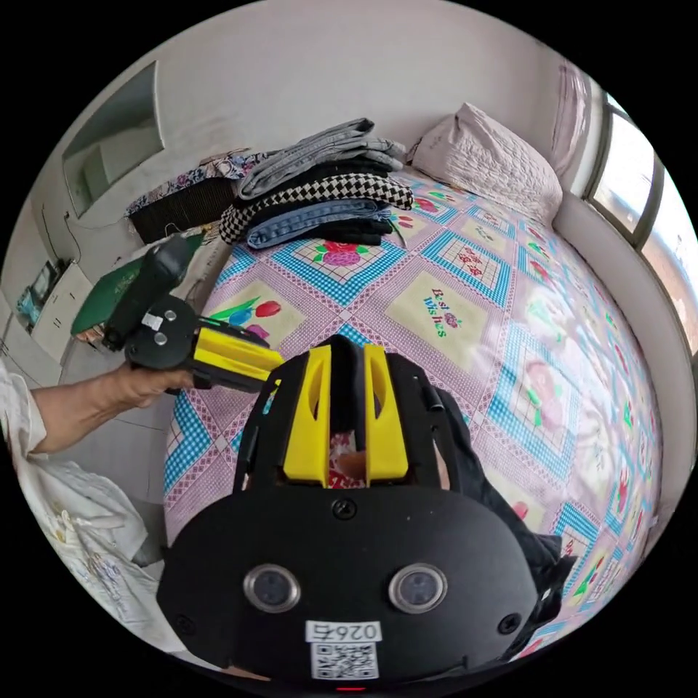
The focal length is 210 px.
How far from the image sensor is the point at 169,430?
21.1cm

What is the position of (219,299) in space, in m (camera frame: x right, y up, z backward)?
(-0.246, 0.107, -0.339)

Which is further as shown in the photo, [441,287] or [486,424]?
[441,287]

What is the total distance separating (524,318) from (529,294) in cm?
12.0

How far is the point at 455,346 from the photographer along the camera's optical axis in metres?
0.29

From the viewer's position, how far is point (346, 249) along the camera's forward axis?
0.42 m

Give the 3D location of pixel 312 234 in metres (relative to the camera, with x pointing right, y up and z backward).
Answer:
(-0.083, 0.276, -0.418)

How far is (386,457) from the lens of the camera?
0.213ft

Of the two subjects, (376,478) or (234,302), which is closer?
(376,478)

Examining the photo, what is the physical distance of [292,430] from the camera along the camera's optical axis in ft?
0.24

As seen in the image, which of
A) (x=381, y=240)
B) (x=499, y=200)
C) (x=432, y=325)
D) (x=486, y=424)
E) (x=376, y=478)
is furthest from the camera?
(x=499, y=200)

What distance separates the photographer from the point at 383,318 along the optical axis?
0.31 metres

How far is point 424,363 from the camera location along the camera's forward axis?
272 mm

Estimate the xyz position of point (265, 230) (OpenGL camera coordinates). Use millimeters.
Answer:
(-176, 266, -368)

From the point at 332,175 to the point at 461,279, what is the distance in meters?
0.34

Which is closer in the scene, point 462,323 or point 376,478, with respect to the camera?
point 376,478

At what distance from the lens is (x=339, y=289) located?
347 millimetres

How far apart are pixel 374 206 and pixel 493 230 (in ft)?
1.76

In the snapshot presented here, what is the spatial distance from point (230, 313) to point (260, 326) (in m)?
0.08

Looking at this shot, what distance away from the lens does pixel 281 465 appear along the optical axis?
0.205ft

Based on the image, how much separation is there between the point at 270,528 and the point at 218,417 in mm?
239

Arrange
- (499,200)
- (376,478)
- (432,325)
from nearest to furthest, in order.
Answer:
(376,478) < (432,325) < (499,200)

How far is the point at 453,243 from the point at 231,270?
55.4 cm
